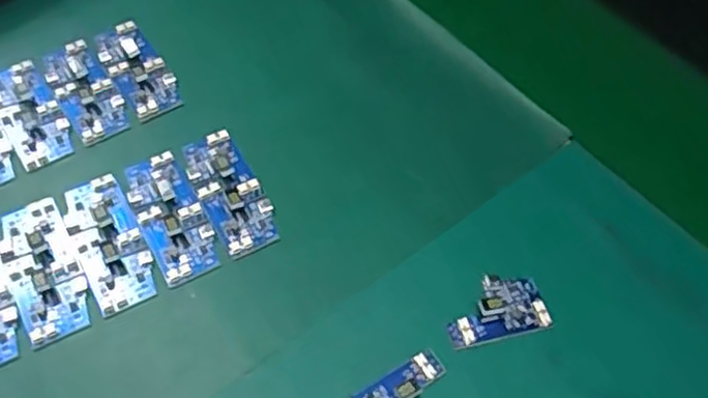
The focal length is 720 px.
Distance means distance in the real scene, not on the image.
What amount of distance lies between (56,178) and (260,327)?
0.550ft

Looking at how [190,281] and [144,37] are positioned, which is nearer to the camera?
[190,281]

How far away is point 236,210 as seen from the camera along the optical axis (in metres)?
0.439

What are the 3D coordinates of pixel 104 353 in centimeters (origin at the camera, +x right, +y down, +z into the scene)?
(-13.4, 8.3, 38.6)

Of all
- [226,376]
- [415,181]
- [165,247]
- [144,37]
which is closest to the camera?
[226,376]

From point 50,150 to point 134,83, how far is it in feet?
0.238

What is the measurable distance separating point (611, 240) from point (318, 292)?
7.05 inches

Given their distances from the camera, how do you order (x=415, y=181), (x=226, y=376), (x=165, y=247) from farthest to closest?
1. (x=415, y=181)
2. (x=165, y=247)
3. (x=226, y=376)

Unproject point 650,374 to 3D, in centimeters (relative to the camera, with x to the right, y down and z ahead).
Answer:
(16.0, 9.4, 38.9)

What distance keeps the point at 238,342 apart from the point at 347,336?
59 millimetres

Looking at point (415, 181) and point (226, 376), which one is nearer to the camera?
point (226, 376)

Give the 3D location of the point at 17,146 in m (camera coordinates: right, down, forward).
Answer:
(-0.217, -0.034, 0.466)

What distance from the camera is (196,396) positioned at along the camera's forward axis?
0.373 m

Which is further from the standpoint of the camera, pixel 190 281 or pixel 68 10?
pixel 68 10

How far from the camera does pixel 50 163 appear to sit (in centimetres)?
46.0

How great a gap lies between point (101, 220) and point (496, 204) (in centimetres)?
24.1

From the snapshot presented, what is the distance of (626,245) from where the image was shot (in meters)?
0.433

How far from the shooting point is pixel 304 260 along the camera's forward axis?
16.84 inches

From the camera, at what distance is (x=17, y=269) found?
41.2cm

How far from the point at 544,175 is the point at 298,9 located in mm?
219

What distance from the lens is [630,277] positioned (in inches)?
16.61

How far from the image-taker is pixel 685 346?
0.397m

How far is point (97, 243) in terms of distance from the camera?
1.386 feet
